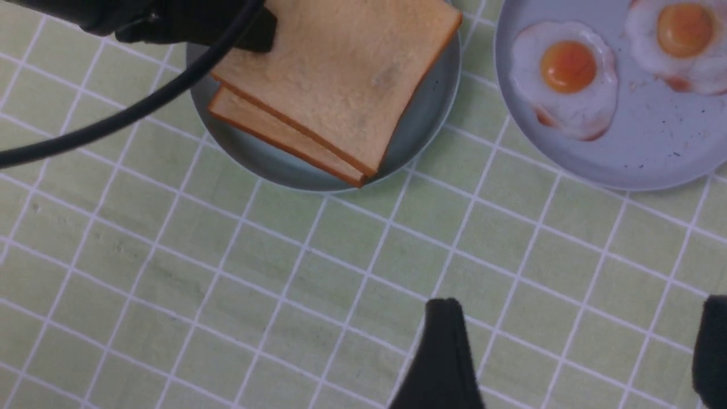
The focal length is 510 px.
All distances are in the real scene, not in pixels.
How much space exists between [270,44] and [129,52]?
124mm

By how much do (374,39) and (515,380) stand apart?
24.4 centimetres

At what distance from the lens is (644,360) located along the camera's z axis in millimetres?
350

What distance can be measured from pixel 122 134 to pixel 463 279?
0.263 m

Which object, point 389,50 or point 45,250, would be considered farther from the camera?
point 45,250

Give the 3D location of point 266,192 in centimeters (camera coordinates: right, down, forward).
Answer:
(-7.7, -1.5, 36.5)

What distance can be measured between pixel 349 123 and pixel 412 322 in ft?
0.470

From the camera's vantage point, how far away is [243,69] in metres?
0.326

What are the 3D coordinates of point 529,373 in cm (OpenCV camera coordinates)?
(10.5, 10.8, 35.2)

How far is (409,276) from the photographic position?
35.9 centimetres

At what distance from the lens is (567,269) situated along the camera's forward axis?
1.170 feet

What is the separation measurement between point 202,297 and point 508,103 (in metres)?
0.250

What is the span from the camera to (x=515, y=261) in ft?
1.174

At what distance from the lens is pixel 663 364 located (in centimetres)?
35.0

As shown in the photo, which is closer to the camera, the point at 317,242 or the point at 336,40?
the point at 336,40

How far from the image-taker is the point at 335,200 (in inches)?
14.33

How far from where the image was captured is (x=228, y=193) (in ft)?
1.201

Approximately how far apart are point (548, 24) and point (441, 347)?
1.094 ft

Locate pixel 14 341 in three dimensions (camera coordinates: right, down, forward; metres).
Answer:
(-0.252, 0.090, 0.362)

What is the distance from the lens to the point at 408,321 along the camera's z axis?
0.357 metres
